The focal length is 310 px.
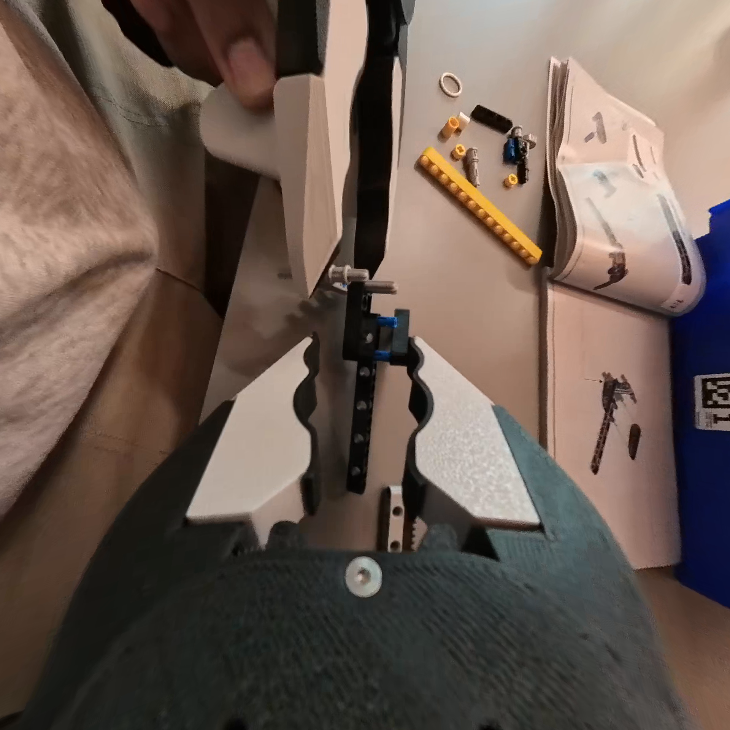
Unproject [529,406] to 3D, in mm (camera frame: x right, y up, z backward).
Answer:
(106, -27, -199)

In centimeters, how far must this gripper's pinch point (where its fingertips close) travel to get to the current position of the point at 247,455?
9.0

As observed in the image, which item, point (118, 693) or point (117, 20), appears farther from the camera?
point (117, 20)

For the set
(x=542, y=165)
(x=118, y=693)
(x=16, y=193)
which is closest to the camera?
(x=118, y=693)

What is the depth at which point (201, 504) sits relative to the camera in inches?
2.54

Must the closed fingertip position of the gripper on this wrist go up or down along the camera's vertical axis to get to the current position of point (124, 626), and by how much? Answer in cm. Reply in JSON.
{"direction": "down", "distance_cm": 5.5}

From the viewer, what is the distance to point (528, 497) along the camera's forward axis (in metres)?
0.066

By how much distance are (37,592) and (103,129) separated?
0.620 feet

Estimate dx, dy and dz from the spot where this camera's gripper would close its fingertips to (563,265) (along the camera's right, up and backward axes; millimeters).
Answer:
(129, 50, -46)

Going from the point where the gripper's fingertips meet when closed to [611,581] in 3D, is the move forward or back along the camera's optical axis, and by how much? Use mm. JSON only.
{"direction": "back", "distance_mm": 100}

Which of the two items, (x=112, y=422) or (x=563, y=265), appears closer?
(x=112, y=422)

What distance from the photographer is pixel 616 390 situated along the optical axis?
8.67 inches

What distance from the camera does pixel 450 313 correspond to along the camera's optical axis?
187 millimetres

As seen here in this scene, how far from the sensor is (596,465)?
206 millimetres

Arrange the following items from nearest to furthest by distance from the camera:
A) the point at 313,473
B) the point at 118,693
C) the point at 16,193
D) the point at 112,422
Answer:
the point at 118,693, the point at 313,473, the point at 16,193, the point at 112,422

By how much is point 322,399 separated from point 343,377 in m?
0.016

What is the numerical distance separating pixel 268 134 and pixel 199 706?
13.7cm

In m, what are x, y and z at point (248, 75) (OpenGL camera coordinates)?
(-0.036, 0.090, -0.095)

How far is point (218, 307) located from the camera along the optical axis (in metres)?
0.163

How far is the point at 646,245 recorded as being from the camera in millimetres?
215

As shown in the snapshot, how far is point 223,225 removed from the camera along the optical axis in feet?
0.540

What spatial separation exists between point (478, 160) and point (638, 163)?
16.8 cm

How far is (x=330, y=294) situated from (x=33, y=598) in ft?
0.559

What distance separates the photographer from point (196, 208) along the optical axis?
16.2 cm

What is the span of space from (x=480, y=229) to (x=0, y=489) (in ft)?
0.847

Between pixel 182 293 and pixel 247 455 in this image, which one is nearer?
pixel 247 455

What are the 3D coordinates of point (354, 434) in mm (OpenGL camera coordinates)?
(-5, -33, -146)
